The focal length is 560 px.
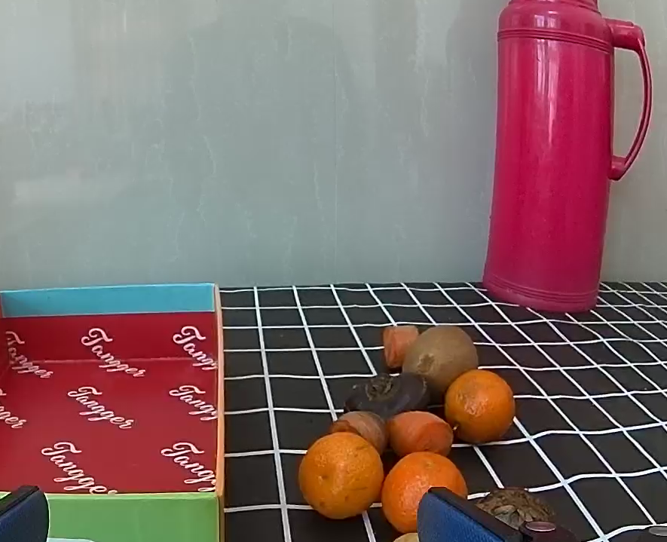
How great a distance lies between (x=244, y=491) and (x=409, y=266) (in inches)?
16.43

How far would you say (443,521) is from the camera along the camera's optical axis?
4.67 inches

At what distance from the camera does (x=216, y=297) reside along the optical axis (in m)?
0.37

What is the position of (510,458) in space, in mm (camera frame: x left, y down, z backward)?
(-106, 104, -304)

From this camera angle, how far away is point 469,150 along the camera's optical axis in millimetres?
623

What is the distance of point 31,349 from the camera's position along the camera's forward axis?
0.38m

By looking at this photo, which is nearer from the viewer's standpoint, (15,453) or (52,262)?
(15,453)

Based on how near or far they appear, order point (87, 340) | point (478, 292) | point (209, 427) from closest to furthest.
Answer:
point (209, 427) → point (87, 340) → point (478, 292)

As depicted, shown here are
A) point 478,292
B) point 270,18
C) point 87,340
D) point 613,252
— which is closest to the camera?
point 87,340

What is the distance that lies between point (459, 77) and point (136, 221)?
1.278 ft

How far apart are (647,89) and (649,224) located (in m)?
0.24

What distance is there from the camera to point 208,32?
54.1cm

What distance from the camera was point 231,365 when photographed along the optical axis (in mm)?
401

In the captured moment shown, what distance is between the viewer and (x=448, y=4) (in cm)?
57.6

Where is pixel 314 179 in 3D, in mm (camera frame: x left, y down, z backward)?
(18, -98, -600)

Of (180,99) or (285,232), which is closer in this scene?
(180,99)

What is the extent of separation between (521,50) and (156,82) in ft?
1.22

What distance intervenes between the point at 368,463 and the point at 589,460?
15.5 cm

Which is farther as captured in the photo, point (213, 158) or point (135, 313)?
point (213, 158)

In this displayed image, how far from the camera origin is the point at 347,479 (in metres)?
0.24

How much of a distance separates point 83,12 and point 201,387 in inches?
16.54

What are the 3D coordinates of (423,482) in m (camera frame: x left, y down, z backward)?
(-0.042, 0.091, -0.233)

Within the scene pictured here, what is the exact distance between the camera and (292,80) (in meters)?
0.57
